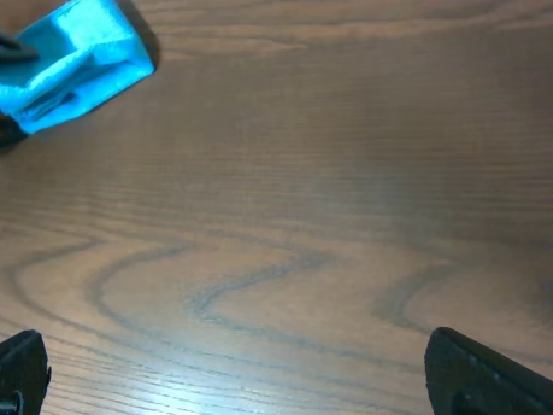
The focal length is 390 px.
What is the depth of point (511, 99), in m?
0.271
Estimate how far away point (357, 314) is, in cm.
26.5
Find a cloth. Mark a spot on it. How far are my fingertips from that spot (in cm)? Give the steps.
Where the fingertips would meet: pixel (229, 359), depth ≈ 9.5 cm
Cloth: pixel (45, 91), depth ≈ 34.7 cm
Ahead = object depth - fingertip depth = 34.7 - 9.5 = 25.2 cm
Right of the fingertips ≈ -16.5 cm
Down from the fingertips ≈ -14.6 cm
Total distance = √(ahead² + right² + down²) = √(25.2² + (-16.5)² + (-14.6)²) = 33.5 cm
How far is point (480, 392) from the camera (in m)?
0.070
